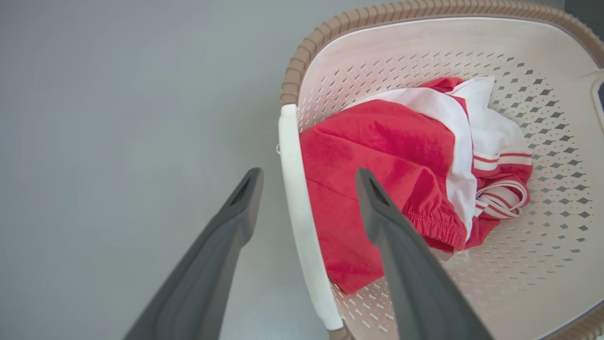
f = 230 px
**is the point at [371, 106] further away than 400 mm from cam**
No.

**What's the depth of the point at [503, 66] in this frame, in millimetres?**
209

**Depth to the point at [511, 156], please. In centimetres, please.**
22.3

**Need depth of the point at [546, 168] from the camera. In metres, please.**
0.216

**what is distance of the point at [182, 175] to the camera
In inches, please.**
10.4

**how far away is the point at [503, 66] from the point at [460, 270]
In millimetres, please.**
197

